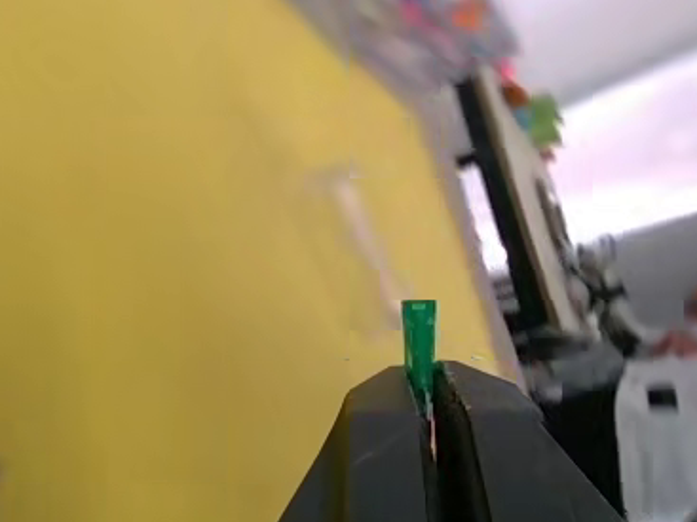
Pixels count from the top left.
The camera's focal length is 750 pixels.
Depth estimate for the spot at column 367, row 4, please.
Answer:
65.0 centimeters
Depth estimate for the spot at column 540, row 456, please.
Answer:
7.1 centimeters
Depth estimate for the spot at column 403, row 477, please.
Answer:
6.7 centimeters
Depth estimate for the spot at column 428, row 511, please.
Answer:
6.4 centimeters
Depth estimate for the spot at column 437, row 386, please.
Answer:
9.0 centimeters
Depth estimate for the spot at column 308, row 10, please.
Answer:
56.5 centimeters
